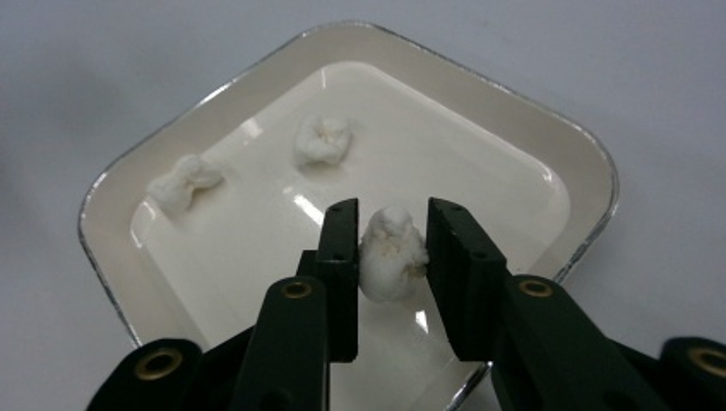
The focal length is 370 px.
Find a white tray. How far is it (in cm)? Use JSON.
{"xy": [458, 141], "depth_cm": 15.1}
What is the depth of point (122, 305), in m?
0.116
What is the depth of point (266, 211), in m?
0.146
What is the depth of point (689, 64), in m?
0.157
